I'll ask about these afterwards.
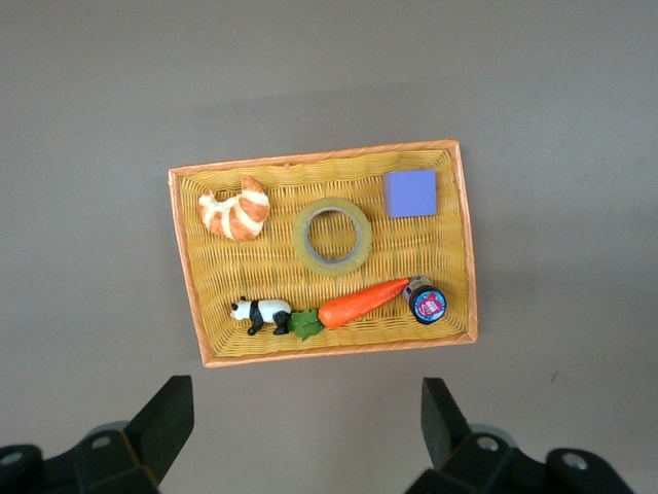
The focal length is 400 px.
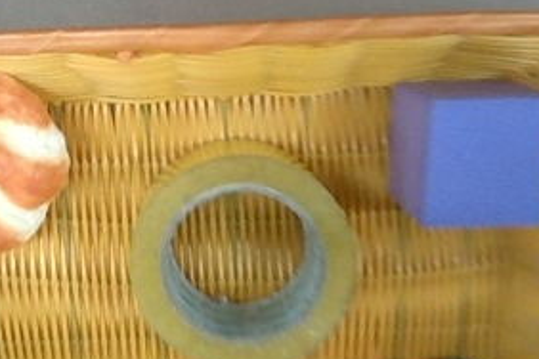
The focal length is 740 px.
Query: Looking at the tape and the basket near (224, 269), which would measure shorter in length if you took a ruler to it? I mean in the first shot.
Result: the tape
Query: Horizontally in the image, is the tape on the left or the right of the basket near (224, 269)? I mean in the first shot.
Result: right
